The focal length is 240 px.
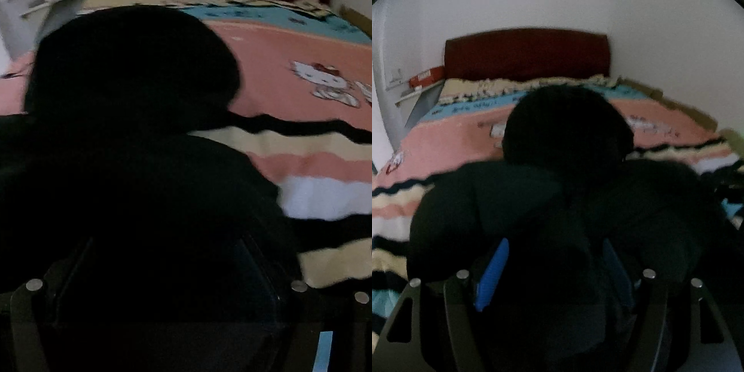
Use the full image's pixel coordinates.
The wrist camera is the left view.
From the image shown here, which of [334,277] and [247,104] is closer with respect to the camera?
[334,277]

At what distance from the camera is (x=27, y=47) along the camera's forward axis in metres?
0.98

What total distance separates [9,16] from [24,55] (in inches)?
18.97

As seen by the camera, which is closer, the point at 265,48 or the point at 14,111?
the point at 14,111

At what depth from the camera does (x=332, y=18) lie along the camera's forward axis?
2.406 feet

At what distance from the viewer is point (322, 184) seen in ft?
0.84

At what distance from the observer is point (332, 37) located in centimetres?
62.9

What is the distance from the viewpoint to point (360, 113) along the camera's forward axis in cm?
35.5

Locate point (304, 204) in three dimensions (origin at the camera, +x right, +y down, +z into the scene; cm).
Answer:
(13.5, 2.2, 24.4)

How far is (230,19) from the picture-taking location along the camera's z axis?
714mm

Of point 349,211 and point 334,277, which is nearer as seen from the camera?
point 334,277

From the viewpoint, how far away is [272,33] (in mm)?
619

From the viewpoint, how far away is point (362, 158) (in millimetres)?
282

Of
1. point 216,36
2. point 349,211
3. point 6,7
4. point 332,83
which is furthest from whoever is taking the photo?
point 6,7

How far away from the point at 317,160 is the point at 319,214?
82 millimetres

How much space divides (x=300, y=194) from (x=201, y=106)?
0.544 feet

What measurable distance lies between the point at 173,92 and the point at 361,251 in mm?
293

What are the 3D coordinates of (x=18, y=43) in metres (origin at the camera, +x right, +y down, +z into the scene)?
(-0.941, -0.815, 0.908)

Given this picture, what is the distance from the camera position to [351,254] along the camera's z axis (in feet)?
0.63

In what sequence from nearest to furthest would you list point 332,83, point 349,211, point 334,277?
point 334,277 → point 349,211 → point 332,83

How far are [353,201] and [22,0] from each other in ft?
5.42

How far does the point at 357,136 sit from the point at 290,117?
127 mm

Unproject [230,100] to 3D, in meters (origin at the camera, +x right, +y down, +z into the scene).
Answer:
(0.064, -0.118, 0.311)
